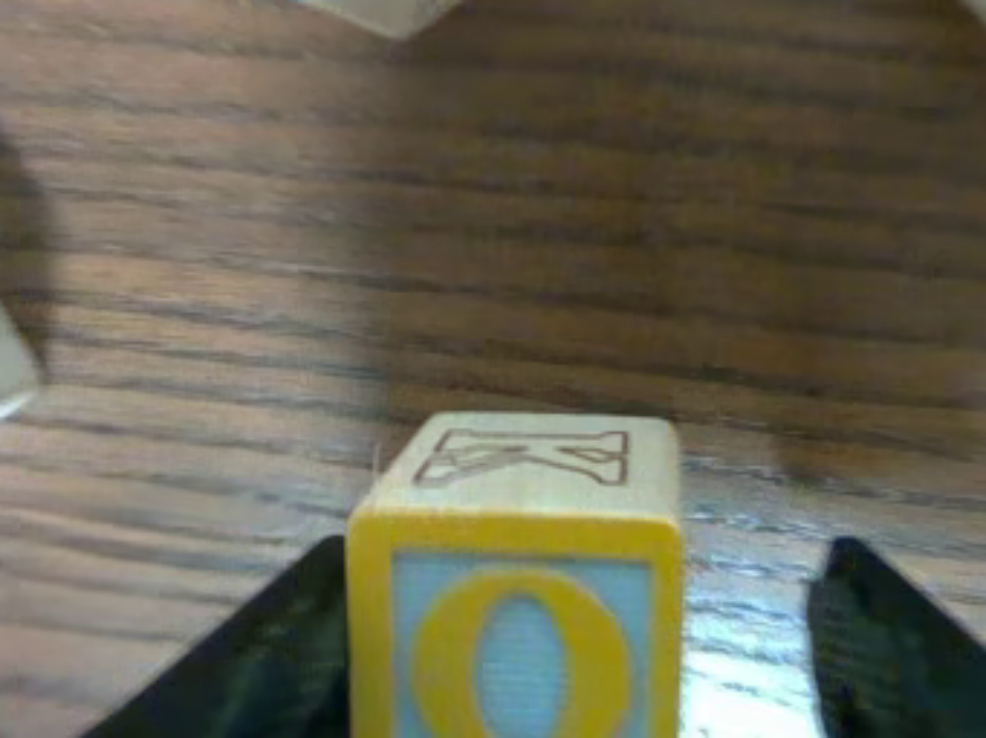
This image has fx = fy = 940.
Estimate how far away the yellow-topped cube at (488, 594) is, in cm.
8.0
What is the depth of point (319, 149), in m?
0.108
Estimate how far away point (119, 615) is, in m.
0.117
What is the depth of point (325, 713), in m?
0.082
